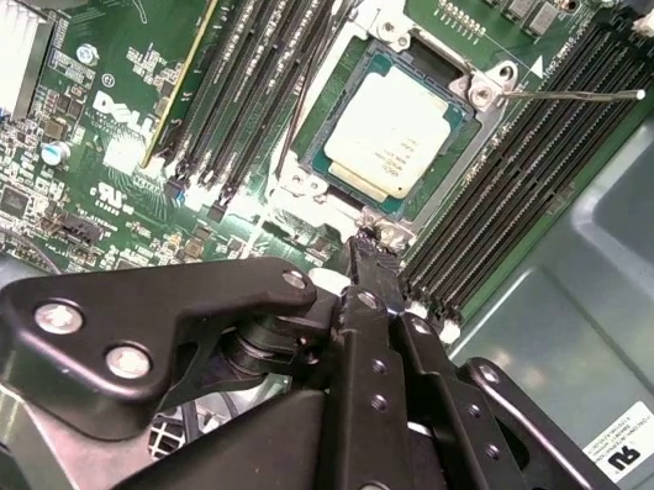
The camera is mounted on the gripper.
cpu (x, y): (391, 130)
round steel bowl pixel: Can't see any round steel bowl.
